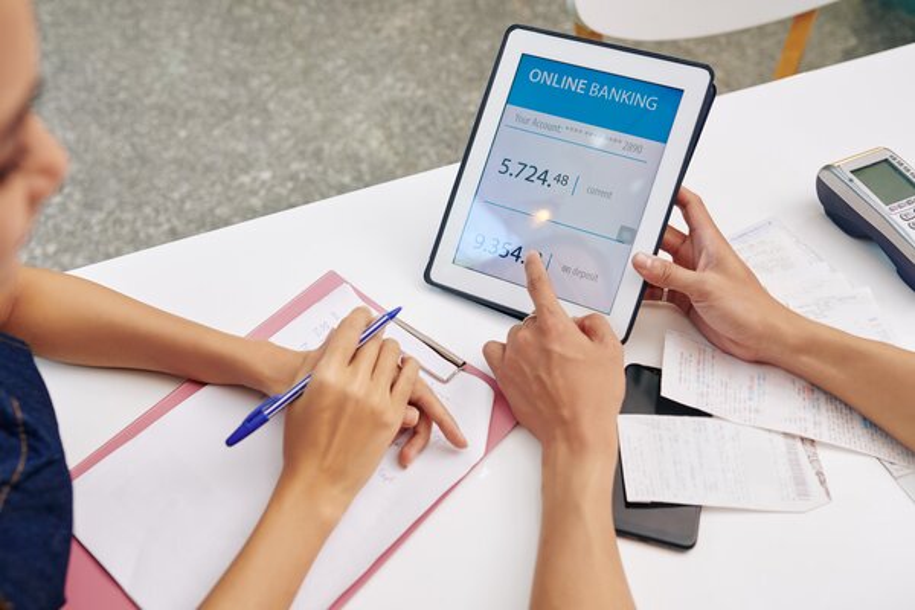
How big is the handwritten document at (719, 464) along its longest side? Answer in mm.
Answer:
Approx. 149 millimetres.
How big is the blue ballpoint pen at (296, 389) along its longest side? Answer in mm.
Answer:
Approx. 151 millimetres.
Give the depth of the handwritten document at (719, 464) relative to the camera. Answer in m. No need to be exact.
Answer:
Approx. 0.86 metres.
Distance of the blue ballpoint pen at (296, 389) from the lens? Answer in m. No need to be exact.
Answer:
Approx. 0.85 metres.
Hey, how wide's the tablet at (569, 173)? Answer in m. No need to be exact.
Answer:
Approx. 0.17 metres.
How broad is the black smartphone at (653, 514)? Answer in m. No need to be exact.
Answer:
Approx. 0.07 metres.
